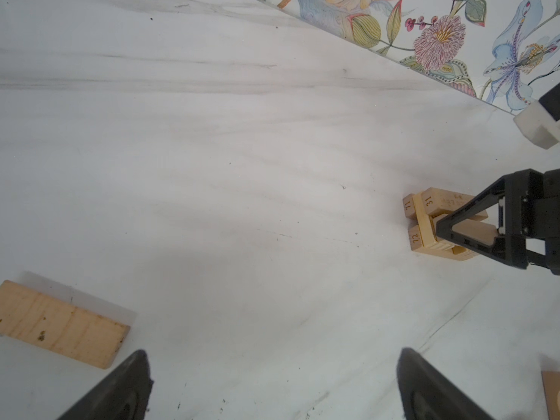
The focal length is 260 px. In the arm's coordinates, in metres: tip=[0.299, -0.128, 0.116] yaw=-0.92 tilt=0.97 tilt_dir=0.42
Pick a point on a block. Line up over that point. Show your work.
Block: at (24, 315)
Spot straight below the gripper: (224, 362)
Offset right in the image ≈ -0.122 m
Offset up in the image ≈ 0.025 m
Image right, in the arm's axes = (cos(yaw), sin(yaw)) = (cos(-0.92), sin(-0.92)) = (0.606, -0.796)
Image up, in the arm's axes = (-sin(yaw), cos(yaw)) = (0.796, 0.606)
Move = offset right × image right + offset up × image up = -0.122 × (0.606, -0.796) + 0.025 × (0.796, 0.606) = (-0.054, 0.112) m
New position = tip + move = (0.299, -0.128) + (-0.054, 0.112) = (0.245, -0.016) m
Distance to move = √((-0.054)² + 0.112²) = 0.124 m
Lined up before moving (within 0.02 m)? 0.124 ≥ 0.02, so no
